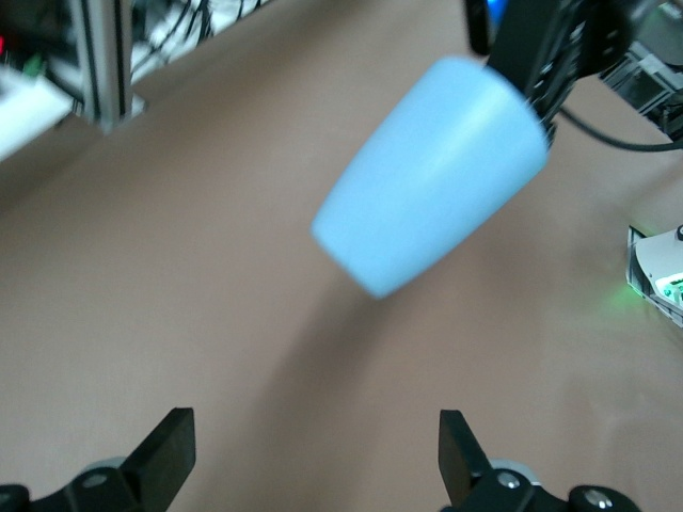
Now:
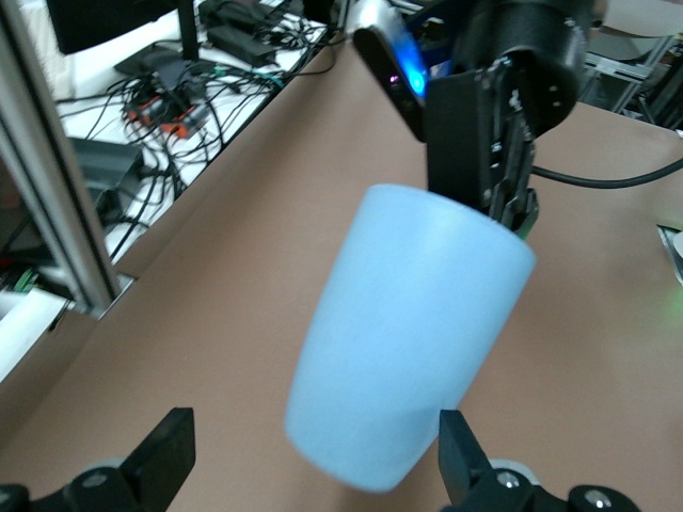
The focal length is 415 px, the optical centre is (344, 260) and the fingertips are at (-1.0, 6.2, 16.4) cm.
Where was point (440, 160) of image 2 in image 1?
[503, 53]
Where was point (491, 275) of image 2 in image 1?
[514, 155]
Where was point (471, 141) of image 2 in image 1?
[533, 47]
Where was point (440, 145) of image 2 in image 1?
[508, 39]
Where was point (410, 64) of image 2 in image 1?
out of view
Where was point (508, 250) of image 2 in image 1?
[535, 138]
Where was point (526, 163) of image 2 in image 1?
[562, 95]
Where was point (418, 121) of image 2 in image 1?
[481, 24]
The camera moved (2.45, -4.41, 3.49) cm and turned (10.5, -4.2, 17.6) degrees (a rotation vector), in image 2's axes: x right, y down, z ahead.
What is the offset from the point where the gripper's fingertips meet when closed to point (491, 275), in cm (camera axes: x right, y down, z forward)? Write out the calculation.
Same point in image 1: (514, 155)
Lens distortion: small
Without the rotation = (514, 155) rotated by (-10.5, 4.2, -17.6) degrees = (514, 180)
Disparity in y = 180 - 275 = -95 px
Pixels from centre = 180 - 260 = -80 px
Depth = (focal length * move down - pixels from centre * move ahead) / disparity = (415 * (-4.41) - (-80) * 3.49) / (-95) = (-1830.15 - (-279.2)) / (-95) = -1550.95 / (-95) = 16.3 cm
Right of the camera = (x - centre x) * depth / focal length = (491 - 344) * 16.3 / 415 = 5.8 cm
Down from the camera = (y - centre y) * depth / focal length = (275 - 260) * 16.3 / 415 = 0.6 cm
From the fingertips = (right, down, depth) - fingertips = (5.8, 0.6, 16.3) - (-1.0, 6.2, 16.4) = (6.8, -5.6, -0.1) cm
Between the fingers? no
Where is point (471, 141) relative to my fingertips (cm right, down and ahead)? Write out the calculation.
Same point in image 1: (533, 47)
Lens distortion: small
Without the rotation = (533, 47) rotated by (-10.5, 4.2, -17.6) degrees = (494, 83)
Disparity in y = 83 - 141 = -58 px
Pixels from centre = 83 - 260 = -177 px
Depth = (focal length * move down - pixels from centre * move ahead) / disparity = (415 * (-4.41) - (-177) * 3.49) / (-58) = (-1830.15 - (-617.73)) / (-58) = -1212.42 / (-58) = 20.9 cm
Right of the camera = (x - centre x) * depth / focal length = (471 - 344) * 20.9 / 415 = 6.4 cm
Down from the camera = (y - centre y) * depth / focal length = (141 - 260) * 20.9 / 415 = -6.0 cm
From the fingertips = (right, down, depth) - fingertips = (6.4, -6.0, 20.9) - (-1.0, 6.2, 16.4) = (7.4, -12.2, 4.5) cm
Between the fingers? no
